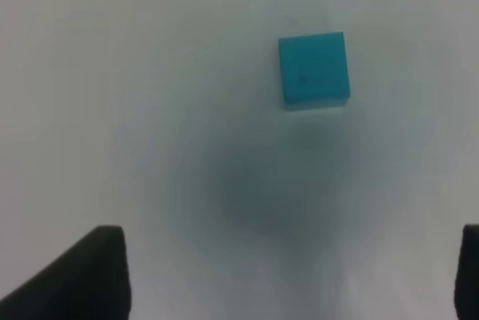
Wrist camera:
- gripper opening for the blue block: 0.039 metres
